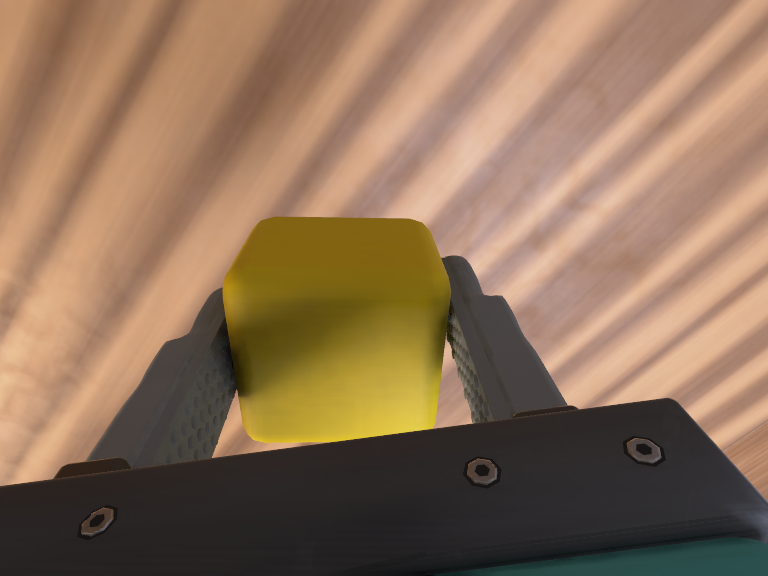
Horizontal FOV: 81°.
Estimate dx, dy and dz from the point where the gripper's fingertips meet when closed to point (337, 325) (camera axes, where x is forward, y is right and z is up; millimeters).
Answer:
(-39, 2, -6)

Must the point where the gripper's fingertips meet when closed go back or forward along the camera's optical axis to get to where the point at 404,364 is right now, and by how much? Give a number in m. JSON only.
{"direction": "back", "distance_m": 0.032}

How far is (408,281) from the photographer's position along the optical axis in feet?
0.36

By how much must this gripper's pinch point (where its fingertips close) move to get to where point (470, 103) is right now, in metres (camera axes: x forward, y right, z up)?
(0.111, 0.065, 0.112)

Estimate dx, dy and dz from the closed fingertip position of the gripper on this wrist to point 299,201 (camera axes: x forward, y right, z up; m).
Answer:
(0.134, -0.040, 0.059)

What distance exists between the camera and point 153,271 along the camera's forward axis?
30.4 cm

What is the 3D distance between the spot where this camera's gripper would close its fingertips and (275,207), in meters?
0.16

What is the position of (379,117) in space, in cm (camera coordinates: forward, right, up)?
(26.4, -0.3, 10.1)

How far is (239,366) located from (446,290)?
0.193ft

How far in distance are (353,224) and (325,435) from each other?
6.4 cm

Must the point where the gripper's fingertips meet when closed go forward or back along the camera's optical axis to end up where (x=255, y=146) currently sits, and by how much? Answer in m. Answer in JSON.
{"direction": "forward", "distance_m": 0.117}

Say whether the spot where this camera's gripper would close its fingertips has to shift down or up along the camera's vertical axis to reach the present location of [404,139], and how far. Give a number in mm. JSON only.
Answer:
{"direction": "up", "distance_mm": 93}

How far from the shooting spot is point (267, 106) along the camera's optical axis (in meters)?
0.26

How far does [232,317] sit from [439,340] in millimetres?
54

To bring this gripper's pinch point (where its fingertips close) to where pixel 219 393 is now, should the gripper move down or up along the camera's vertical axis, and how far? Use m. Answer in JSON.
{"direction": "down", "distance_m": 0.025}

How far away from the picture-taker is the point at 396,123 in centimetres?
26.6

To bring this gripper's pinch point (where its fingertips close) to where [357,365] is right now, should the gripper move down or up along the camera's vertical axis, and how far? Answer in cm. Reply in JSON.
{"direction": "down", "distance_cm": 1.8}

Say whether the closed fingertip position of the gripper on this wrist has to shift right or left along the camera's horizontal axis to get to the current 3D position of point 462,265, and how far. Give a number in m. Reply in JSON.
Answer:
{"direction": "right", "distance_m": 0.038}

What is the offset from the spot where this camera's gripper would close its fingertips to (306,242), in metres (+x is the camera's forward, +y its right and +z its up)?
(-0.027, -0.008, 0.016)

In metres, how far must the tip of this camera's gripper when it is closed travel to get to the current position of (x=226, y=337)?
0.04
